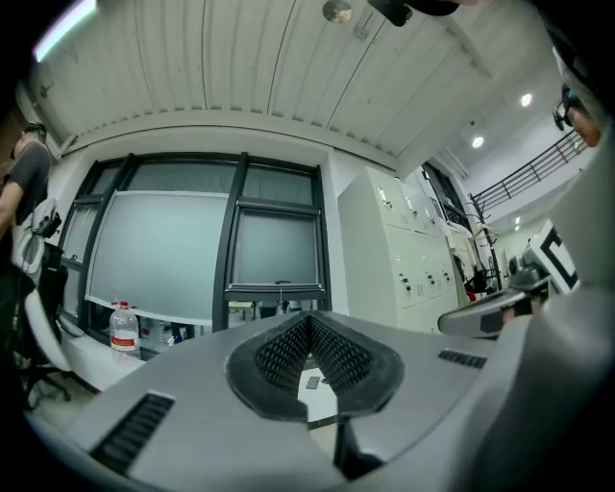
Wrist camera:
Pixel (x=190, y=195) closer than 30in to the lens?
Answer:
no
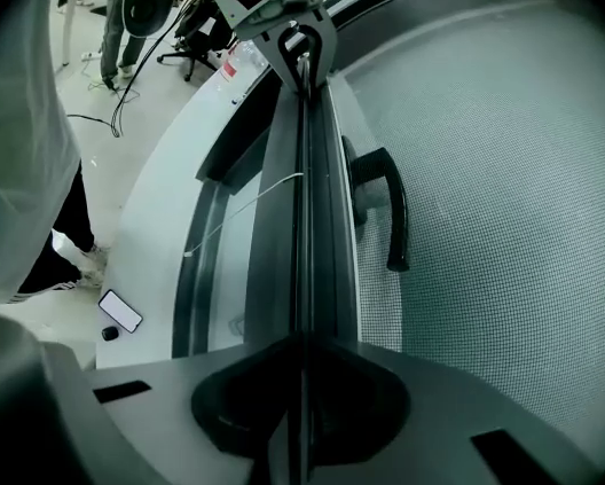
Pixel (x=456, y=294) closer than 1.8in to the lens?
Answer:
no
